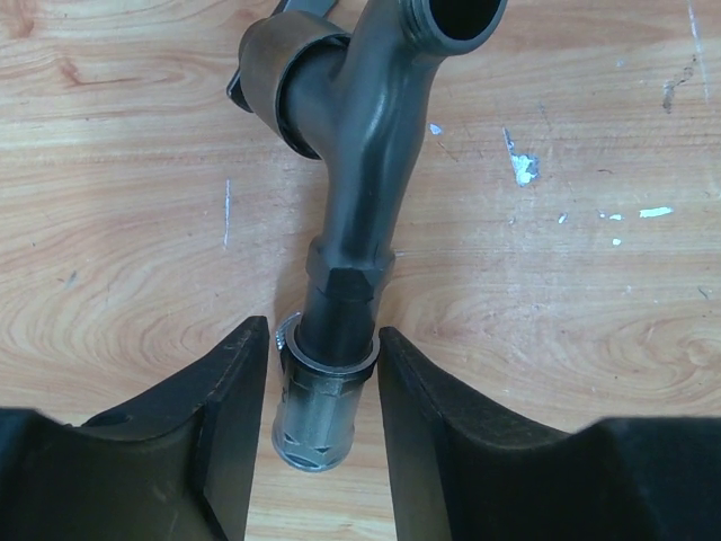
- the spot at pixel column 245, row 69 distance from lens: 112 millimetres
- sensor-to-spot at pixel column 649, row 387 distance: 166 millimetres
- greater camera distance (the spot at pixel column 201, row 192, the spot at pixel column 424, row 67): the spot at pixel column 201, row 192
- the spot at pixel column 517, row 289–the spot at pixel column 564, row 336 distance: 23 millimetres
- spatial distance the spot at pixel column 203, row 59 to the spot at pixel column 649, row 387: 177 millimetres
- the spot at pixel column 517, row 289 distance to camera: 159 millimetres
